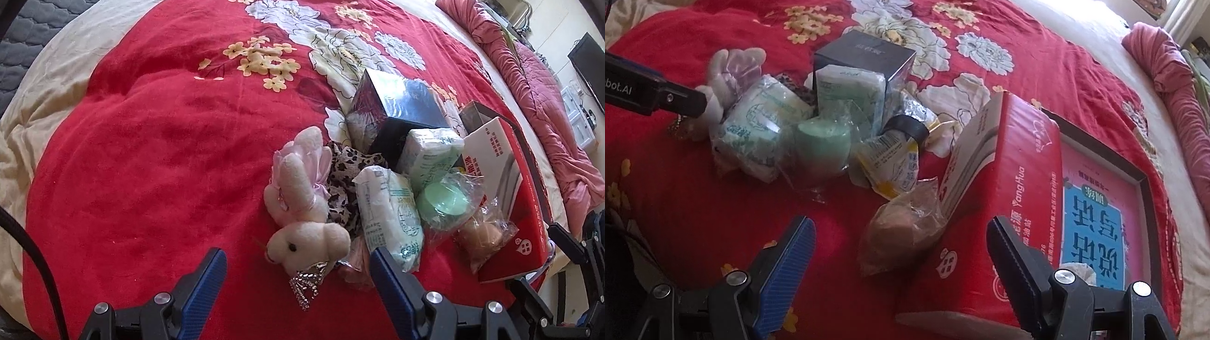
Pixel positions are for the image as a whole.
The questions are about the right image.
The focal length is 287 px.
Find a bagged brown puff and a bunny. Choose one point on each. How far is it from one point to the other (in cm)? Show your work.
Bagged brown puff: at (905, 226), depth: about 16.8 cm
Bunny: at (733, 77), depth: about 21.4 cm
Gap across the image: about 18.4 cm
Depth gap = 21.4 - 16.8 = 4.6 cm
Distance = sqrt(gap across the image^2 + depth gap^2) = sqrt(18.4^2 + 4.6^2) = 19.0 cm
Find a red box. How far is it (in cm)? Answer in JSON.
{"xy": [1001, 197], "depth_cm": 15.8}
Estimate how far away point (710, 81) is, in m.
0.199
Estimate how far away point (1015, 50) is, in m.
0.473
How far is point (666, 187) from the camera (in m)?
0.178
